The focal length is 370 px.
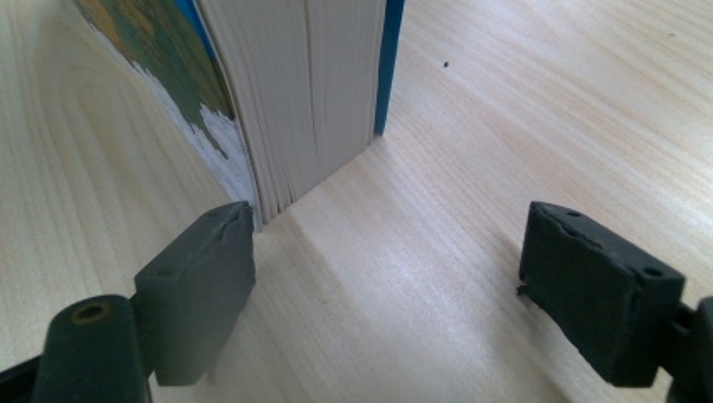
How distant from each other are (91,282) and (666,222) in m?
0.172

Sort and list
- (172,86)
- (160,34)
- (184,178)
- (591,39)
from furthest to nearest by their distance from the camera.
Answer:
(591,39) > (184,178) > (172,86) > (160,34)

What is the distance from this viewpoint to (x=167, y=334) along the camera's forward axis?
6.2cm

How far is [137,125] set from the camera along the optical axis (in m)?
0.131

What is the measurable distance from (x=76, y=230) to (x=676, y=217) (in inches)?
7.28

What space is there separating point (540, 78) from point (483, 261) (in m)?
0.083

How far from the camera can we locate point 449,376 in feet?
0.298

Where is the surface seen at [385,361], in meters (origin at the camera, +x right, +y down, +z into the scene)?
(0.008, 0.041, 0.093)

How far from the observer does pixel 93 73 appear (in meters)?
0.144

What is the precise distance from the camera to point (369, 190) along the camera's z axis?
118mm

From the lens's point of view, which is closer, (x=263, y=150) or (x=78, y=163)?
(x=263, y=150)

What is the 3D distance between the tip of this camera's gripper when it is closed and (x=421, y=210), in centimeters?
1.2

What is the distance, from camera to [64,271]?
0.104m

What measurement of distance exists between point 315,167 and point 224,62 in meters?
0.050

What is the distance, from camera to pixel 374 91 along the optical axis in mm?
109

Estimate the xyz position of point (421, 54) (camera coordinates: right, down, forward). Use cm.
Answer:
(2.7, -6.0, 14.9)

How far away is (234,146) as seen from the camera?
0.298 ft

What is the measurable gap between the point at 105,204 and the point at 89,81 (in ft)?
0.197

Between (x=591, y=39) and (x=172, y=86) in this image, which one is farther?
(x=591, y=39)

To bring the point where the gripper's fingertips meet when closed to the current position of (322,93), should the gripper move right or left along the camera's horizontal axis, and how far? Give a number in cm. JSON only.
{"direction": "left", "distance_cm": 1.8}

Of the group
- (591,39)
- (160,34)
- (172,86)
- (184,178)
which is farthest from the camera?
(591,39)

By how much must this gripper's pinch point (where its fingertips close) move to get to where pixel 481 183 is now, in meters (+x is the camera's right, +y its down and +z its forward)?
(0.032, -0.012, 0.006)

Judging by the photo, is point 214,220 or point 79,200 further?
point 79,200

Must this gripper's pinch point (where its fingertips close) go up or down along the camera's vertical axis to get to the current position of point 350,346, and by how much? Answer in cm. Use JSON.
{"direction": "down", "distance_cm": 3.1}

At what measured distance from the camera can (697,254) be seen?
0.350ft

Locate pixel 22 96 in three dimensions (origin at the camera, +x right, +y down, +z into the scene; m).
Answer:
(-0.126, -0.040, 0.138)
